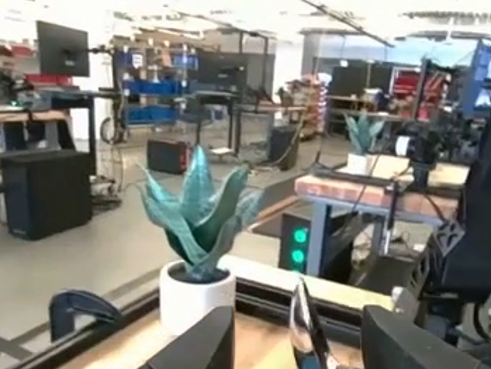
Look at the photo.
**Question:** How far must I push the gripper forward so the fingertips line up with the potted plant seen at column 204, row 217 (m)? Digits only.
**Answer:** 0.421

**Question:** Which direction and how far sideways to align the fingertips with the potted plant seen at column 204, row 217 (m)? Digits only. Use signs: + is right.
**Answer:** -0.079

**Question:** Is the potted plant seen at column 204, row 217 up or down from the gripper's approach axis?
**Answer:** down

